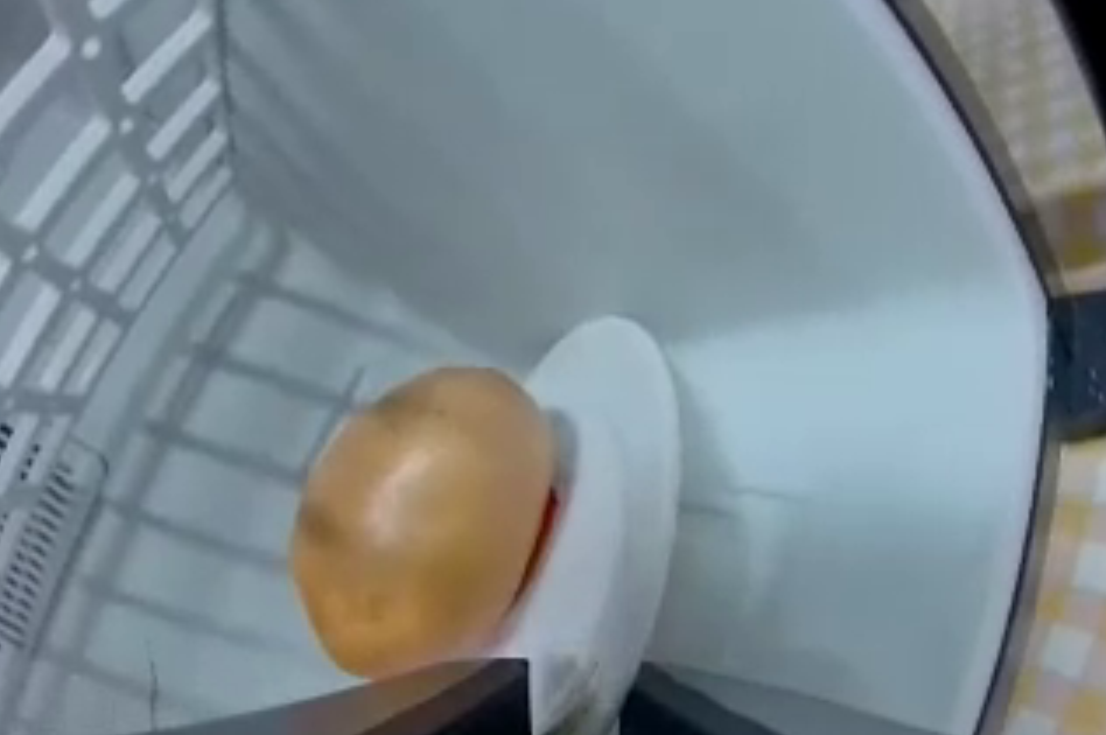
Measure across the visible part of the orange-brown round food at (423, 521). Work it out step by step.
True size ≈ 6.4 cm
Edge pixels: (307, 492), (534, 549)
Size in pixels = √((534 − 307)² + (549 − 492)²) = 234 px
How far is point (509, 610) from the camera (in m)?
0.140
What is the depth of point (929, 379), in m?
0.100
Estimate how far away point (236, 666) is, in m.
0.195
